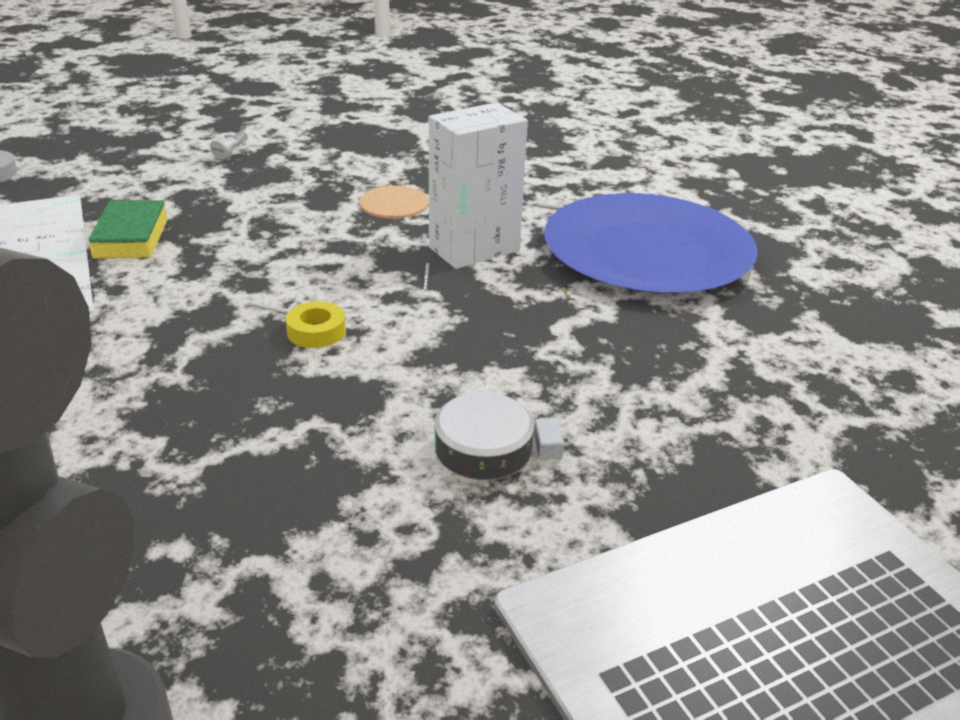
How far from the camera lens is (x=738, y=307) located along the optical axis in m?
1.024

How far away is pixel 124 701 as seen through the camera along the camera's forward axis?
1.822 feet

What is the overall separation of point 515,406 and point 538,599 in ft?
0.643

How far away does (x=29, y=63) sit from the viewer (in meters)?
1.627

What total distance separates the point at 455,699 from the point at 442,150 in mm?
611

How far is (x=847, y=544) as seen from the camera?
0.717 m

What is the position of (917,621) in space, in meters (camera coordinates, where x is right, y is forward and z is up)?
(0.309, 0.657, -0.185)

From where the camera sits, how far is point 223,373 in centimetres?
89.6

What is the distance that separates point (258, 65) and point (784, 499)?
4.181 ft

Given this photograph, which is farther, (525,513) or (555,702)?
(525,513)

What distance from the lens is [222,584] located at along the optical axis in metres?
0.683

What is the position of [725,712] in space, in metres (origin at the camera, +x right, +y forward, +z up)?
(0.157, 0.592, -0.225)

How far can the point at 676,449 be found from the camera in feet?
2.700

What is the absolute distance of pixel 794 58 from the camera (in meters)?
1.779

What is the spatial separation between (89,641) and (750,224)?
3.104ft

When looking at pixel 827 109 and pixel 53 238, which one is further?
pixel 827 109

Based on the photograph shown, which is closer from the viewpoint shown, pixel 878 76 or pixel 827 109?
pixel 827 109
